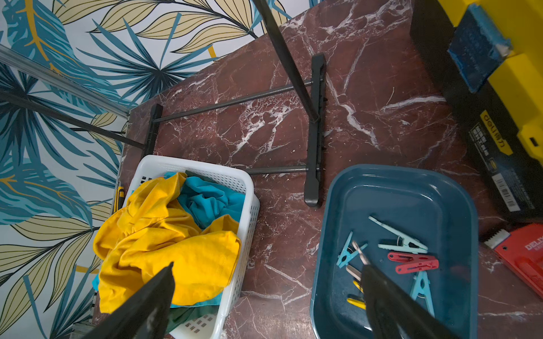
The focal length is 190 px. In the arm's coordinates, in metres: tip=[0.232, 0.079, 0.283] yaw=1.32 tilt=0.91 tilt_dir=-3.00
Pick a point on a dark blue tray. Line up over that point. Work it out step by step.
Dark blue tray: pixel (332, 234)
Spot straight below the gripper: (337, 254)
Offset right in the image ≈ -0.002 m
Offset up in the image ≈ 0.028 m
Image right, in the arm's axes = (cos(yaw), sin(yaw)) = (cos(1.32), sin(1.32)) = (0.248, 0.969)
Image up, in the arm's axes = (-sin(yaw), cos(yaw)) = (-0.969, 0.248)
Move = offset right × image right + offset up × image up = -0.002 × (0.248, 0.969) + 0.028 × (-0.969, 0.248) = (-0.028, 0.005) m
Goal = tip + move = (0.232, 0.079) + (-0.028, 0.005) = (0.204, 0.084) m
Distance to move = √((-0.028)² + 0.005²) = 0.028 m
Lined up already (within 0.02 m)? 0.028 ≥ 0.02, so no
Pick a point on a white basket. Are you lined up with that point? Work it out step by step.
White basket: pixel (249, 205)
Spot straight below the gripper: (337, 254)
Offset right in the image ≈ -0.114 m
Offset up in the image ≈ 0.067 m
Image right, in the arm's axes = (cos(yaw), sin(yaw)) = (cos(1.32), sin(1.32)) = (0.248, 0.969)
Image up, in the arm's axes = (-sin(yaw), cos(yaw)) = (-0.969, 0.248)
Move = offset right × image right + offset up × image up = -0.114 × (0.248, 0.969) + 0.067 × (-0.969, 0.248) = (-0.093, -0.094) m
Goal = tip + move = (0.232, 0.079) + (-0.093, -0.094) = (0.139, -0.015) m
Distance to move = √((-0.093)² + (-0.094)²) = 0.132 m
Lined up (within 0.02 m)? 0.132 ≥ 0.02, so no
